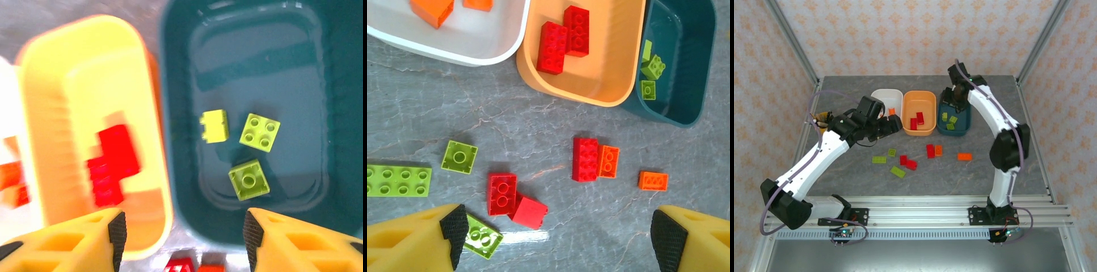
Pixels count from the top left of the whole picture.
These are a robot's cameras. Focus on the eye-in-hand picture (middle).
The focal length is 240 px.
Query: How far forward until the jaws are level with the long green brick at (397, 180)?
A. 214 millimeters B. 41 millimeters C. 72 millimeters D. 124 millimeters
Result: D
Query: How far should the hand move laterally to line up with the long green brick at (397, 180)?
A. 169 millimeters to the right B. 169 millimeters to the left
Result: B
